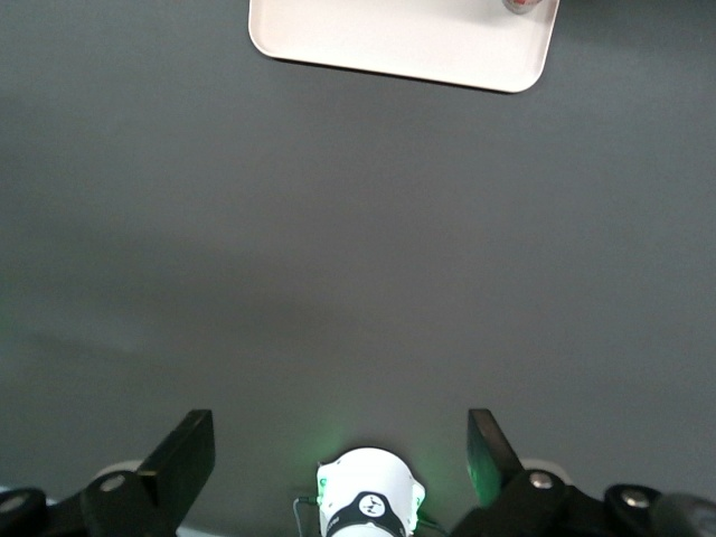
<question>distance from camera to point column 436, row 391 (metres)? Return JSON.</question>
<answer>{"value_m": 0.687}</answer>
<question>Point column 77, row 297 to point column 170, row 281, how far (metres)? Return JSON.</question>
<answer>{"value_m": 0.159}</answer>
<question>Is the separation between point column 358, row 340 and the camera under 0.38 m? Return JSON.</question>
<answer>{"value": false}</answer>
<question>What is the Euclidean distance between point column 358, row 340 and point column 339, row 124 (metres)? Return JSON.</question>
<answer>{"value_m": 0.318}</answer>
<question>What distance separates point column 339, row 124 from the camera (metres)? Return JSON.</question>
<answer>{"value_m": 0.573}</answer>
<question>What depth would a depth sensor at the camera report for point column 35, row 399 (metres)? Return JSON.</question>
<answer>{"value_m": 0.742}</answer>
